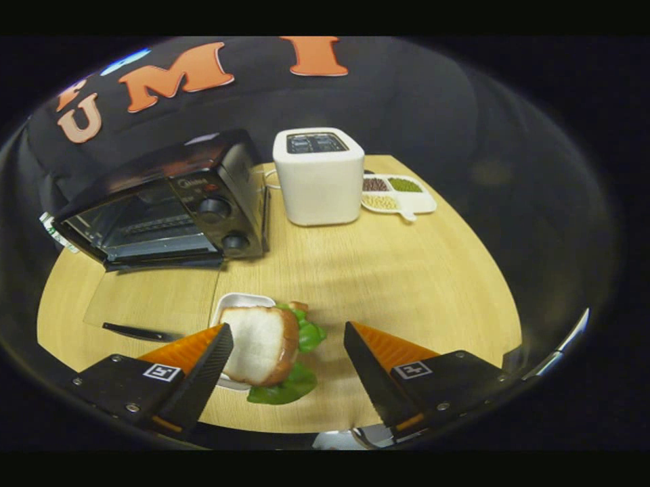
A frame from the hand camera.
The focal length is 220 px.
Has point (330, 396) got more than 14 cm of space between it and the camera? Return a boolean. true
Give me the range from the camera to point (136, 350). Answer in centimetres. Relative to the camera, point (136, 350) sits at a depth of 22.0 cm.
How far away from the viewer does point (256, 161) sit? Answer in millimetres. The range from the camera to point (256, 161) is 355 mm.
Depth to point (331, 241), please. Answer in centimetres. The distance between the lens and point (331, 241) is 34.1 cm.
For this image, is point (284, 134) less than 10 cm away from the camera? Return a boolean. false
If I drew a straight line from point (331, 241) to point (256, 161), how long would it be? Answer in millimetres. Going straight from point (331, 241) to point (256, 161) covers 206 mm.
